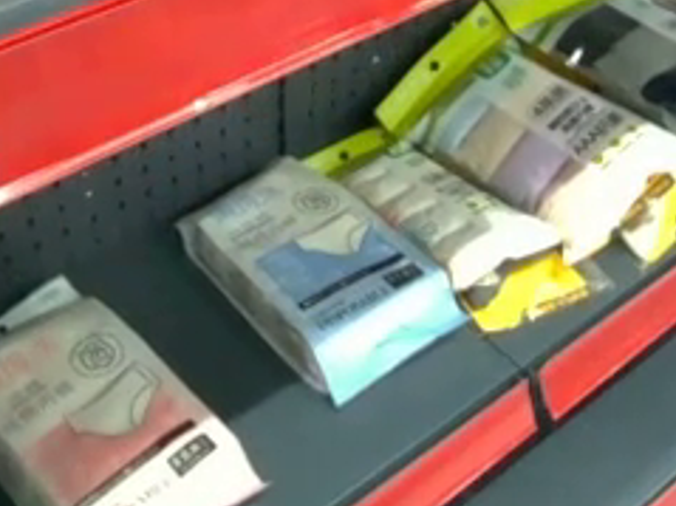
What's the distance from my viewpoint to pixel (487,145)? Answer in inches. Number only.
31.4

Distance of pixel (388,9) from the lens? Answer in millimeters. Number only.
313

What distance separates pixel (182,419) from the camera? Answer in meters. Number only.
0.608

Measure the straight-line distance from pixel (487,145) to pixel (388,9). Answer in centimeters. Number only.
49.6

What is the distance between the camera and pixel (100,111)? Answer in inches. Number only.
10.3

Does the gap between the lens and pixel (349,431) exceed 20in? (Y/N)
Y.

